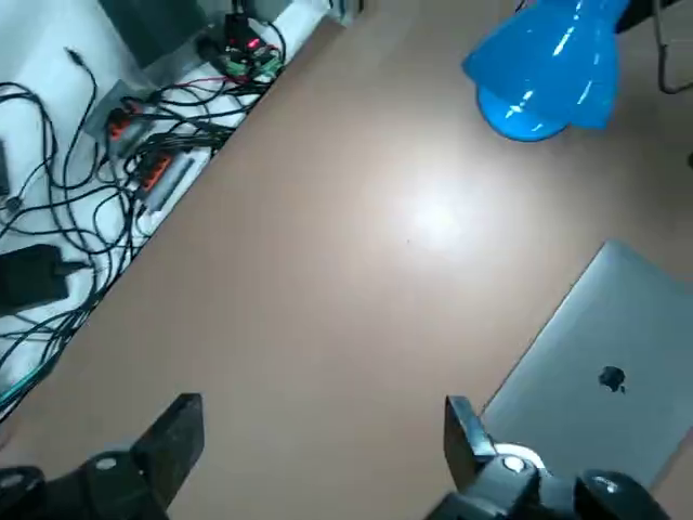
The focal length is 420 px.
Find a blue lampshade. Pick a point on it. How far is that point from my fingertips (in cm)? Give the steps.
Where the fingertips would meet: at (326, 402), depth ~ 15.6 cm
Blue lampshade: at (545, 70), depth ~ 27.4 cm
Ahead = object depth - fingertip depth = 27.4 - 15.6 = 11.8 cm
Right of the fingertips ~ 13.8 cm
Down from the fingertips ~ -17.9 cm
Total distance = sqrt(ahead**2 + right**2 + down**2) = sqrt(11.8**2 + 13.8**2 + (-17.9)**2) = 25.5 cm
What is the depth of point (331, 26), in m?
0.613
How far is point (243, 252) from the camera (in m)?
0.594
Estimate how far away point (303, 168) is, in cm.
59.8
